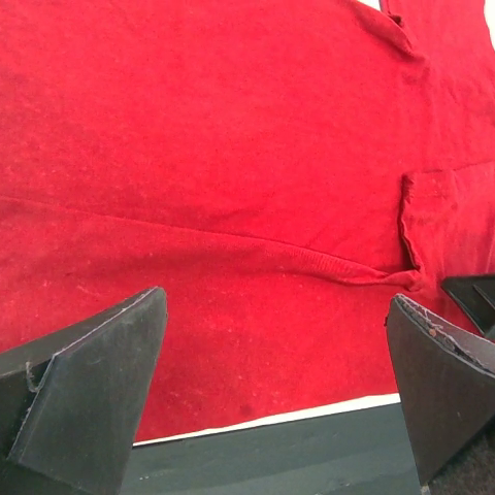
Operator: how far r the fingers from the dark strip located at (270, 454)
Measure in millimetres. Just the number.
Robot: 208
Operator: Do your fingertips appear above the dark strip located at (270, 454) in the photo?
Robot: yes
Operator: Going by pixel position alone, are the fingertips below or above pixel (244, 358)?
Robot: above
